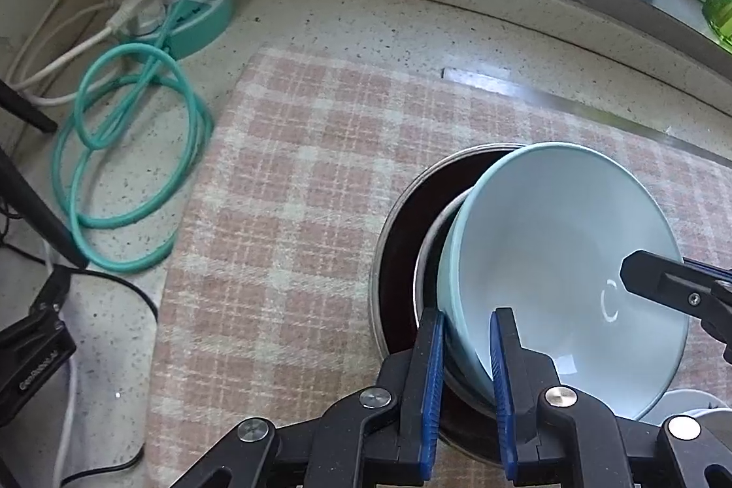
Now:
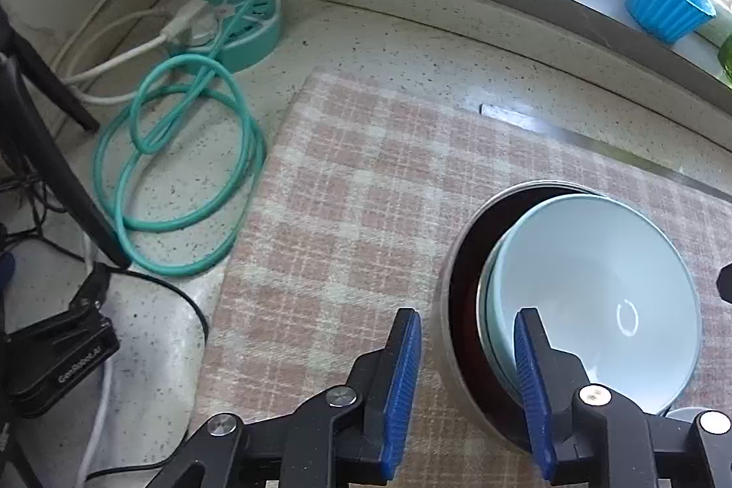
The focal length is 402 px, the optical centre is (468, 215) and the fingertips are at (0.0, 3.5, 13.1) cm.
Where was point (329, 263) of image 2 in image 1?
[273, 248]
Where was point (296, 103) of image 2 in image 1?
[239, 81]
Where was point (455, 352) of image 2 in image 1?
[387, 337]
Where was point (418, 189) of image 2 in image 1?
[368, 162]
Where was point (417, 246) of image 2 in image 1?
[366, 223]
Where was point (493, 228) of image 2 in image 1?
[438, 198]
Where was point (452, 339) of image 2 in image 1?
[382, 322]
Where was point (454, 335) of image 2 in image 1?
[385, 317]
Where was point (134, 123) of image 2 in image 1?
[78, 121]
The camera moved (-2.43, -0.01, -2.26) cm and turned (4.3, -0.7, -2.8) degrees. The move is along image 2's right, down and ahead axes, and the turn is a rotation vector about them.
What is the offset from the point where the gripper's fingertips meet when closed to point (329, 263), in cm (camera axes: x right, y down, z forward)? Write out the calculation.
In image 1: (273, 248)
Lens distortion: too large to triangulate
Depth by eye ≈ 22.2 cm
Right of the camera ≈ -8.0 cm
Down from the camera ≈ 2.8 cm
From the fingertips = (right, down, depth) - fingertips = (-8.0, 2.8, 22.2) - (0.0, 3.5, 13.1) = (-8.0, -0.7, 9.1) cm
If I closed now, would that point be between the fingertips? no
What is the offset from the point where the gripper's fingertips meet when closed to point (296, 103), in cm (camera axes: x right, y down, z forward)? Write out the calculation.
In image 1: (239, 81)
Lens distortion: too large to triangulate
Depth by eye ≈ 25.5 cm
Right of the camera ≈ -12.0 cm
Down from the camera ≈ -7.9 cm
From the fingertips = (right, down, depth) - fingertips = (-12.0, -7.9, 25.5) - (0.0, 3.5, 13.1) = (-12.0, -11.4, 12.4) cm
If I closed now, would that point be between the fingertips? no
